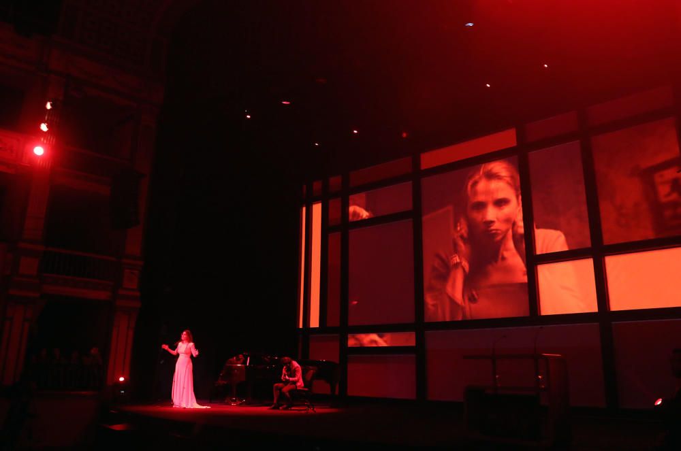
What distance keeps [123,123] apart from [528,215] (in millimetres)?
9043

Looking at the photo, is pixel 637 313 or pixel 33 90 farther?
pixel 33 90

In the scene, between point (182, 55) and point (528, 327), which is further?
point (182, 55)

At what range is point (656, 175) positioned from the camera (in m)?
7.21

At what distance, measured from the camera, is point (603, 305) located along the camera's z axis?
7324 millimetres

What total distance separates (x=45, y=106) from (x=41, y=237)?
267 cm

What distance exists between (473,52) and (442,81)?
85 cm

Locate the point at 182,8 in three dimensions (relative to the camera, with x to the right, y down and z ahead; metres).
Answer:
(-3.57, -4.89, 11.48)

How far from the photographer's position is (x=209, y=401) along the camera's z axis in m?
10.1

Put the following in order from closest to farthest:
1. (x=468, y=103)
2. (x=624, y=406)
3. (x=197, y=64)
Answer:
1. (x=624, y=406)
2. (x=468, y=103)
3. (x=197, y=64)

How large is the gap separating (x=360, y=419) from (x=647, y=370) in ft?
12.9

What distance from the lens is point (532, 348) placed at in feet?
25.6

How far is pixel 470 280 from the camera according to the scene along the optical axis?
8.65 metres

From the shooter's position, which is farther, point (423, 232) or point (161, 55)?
point (161, 55)

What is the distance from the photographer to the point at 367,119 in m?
9.85

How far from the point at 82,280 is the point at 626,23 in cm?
1035

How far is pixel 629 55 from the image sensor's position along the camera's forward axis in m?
7.24

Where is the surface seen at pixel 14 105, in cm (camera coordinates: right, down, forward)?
(-704, -259, 1102)

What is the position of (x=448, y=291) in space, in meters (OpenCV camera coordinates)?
(1.89, 1.16, 8.94)

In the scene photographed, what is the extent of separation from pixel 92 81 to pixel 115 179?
7.12 feet

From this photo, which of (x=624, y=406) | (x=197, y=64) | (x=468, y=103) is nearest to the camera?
(x=624, y=406)

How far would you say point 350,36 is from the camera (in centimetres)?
860

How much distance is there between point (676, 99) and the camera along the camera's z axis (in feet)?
23.6
